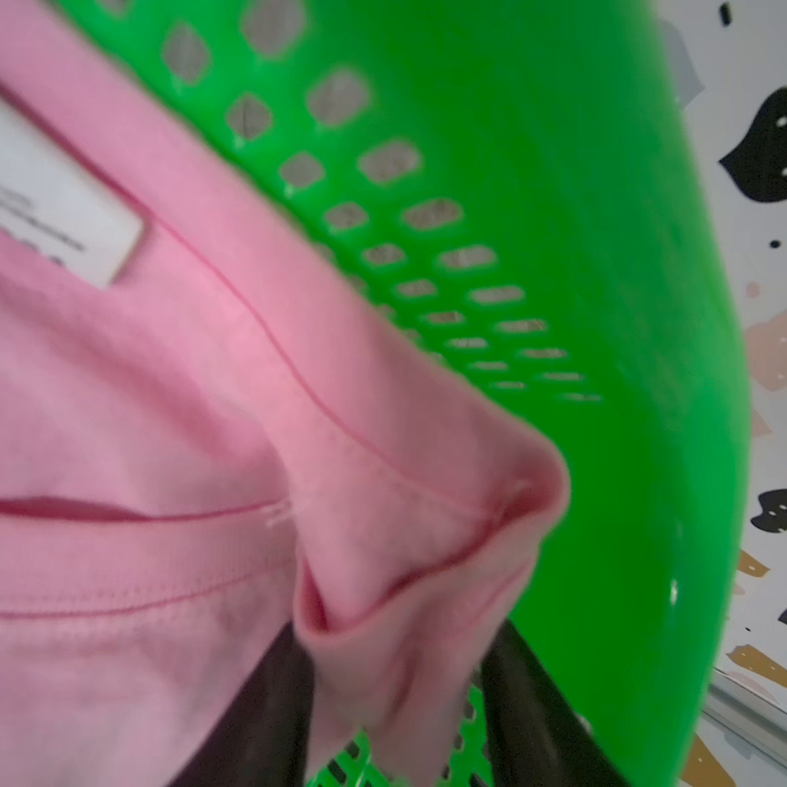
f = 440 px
Check: the pink t-shirt located at column 88, row 482 lies to the left of the end effector?
Options: Yes | No
Answer: Yes
Range to the pink t-shirt located at column 88, row 482?
Options: 36 mm | 54 mm | 25 mm | 80 mm
Answer: 80 mm
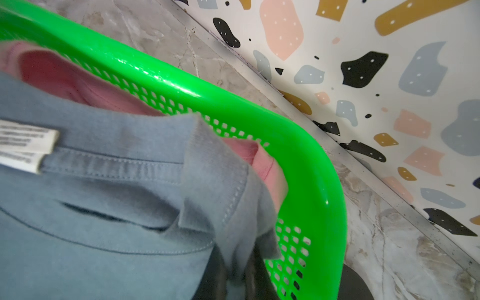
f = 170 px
Check: the green basket located at column 305, row 274 lies to the left of the end effector?
Options: Yes | No
Answer: No
Range to the green basket located at column 305, row 274?
Options: 27 mm | 119 mm | 57 mm | 13 mm
Answer: 119 mm
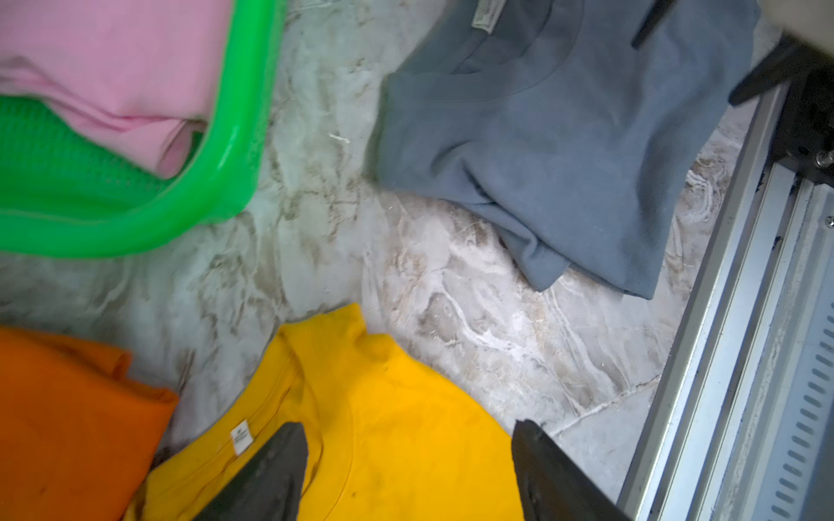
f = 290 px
Check: the white label located at column 241, row 436 lies to the left of the end effector?
Options: No | Yes
Answer: Yes
Range to the green basket located at column 82, row 205?
Options: 197 mm | 331 mm
Answer: 197 mm
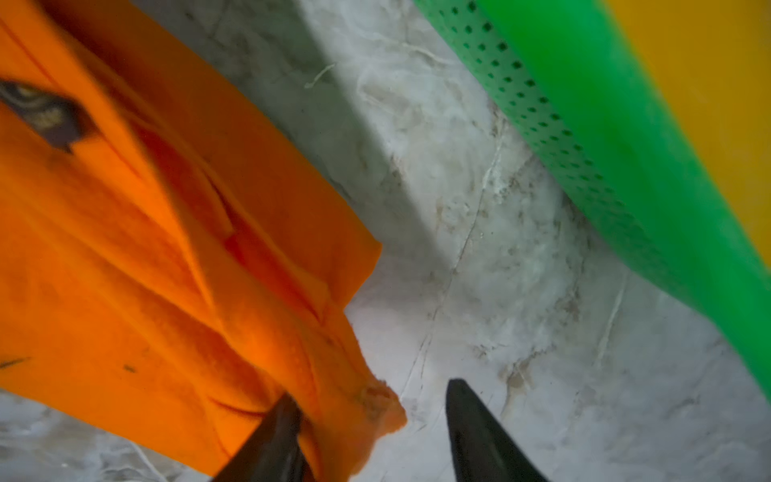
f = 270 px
Check: the orange shirt located at column 175, row 253 lies to the left of the end effector?
Options: No | Yes
Answer: Yes
Range to the orange shirt located at column 175, row 253?
Options: 55 mm | 88 mm
Answer: 88 mm
